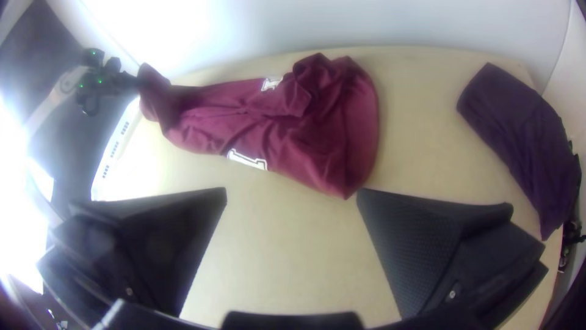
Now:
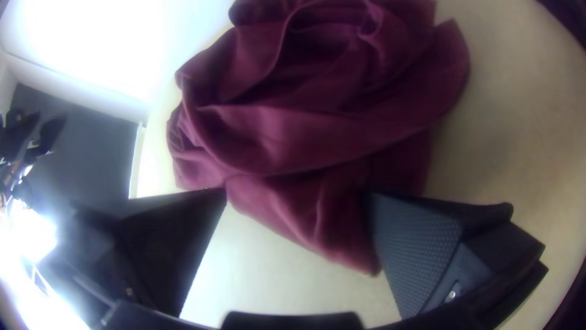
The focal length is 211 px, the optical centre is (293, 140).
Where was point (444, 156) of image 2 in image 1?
[381, 165]
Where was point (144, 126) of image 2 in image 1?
hidden
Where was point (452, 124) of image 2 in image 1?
[387, 155]
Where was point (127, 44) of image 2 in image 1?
[170, 21]
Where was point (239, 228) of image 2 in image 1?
[264, 185]
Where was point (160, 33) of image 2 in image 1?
[205, 30]
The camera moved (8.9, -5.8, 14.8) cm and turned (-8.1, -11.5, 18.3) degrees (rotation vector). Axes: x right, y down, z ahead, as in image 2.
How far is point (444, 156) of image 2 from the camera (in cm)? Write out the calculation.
Match in image 1: (381, 165)
Lens distortion: too large to triangulate
Depth ≈ 9.3 cm
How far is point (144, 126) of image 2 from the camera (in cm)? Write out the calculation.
Match in image 1: hidden, so can't triangulate
Depth ≈ 67.2 cm
